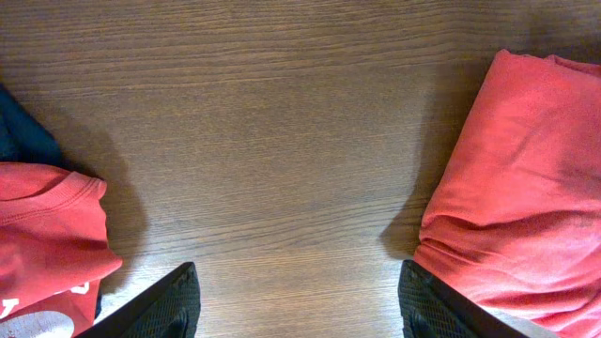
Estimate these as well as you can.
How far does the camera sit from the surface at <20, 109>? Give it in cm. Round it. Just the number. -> 26
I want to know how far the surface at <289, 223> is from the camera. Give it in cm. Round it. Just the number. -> 31
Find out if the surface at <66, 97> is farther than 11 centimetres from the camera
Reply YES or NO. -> YES
